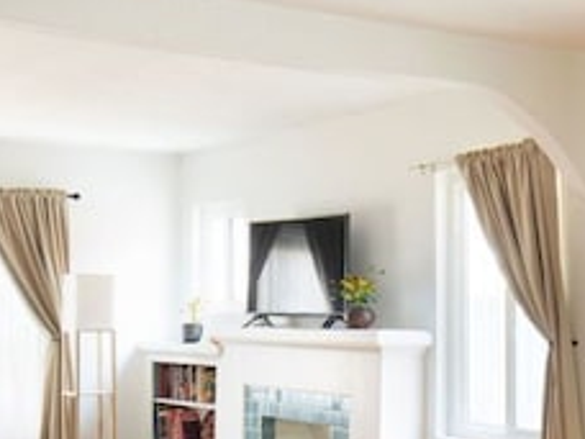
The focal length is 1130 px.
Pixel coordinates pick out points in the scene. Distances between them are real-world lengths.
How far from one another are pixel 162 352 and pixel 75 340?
596 millimetres

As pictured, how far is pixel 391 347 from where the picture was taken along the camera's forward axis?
5674mm

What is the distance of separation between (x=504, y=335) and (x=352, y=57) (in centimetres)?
195

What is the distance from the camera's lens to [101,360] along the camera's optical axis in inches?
310

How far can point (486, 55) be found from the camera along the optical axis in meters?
4.49

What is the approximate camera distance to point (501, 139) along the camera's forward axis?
17.9ft

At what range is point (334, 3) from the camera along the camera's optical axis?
13.1ft

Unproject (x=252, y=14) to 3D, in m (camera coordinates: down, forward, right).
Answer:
(-0.69, 3.94, -0.13)

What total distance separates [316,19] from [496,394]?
7.59ft

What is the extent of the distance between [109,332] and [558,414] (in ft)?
13.3

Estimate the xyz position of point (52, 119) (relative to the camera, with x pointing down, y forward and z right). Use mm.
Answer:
(-572, 6833, -1386)

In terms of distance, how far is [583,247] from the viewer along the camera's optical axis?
4.77 metres

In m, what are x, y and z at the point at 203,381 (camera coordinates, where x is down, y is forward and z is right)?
(1.07, 7.45, -0.58)

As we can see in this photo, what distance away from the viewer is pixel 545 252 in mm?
4879

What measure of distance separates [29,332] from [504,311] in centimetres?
358

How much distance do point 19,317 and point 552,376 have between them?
416cm

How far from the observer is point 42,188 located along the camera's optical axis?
7.81 m

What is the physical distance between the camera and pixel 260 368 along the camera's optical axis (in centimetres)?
666
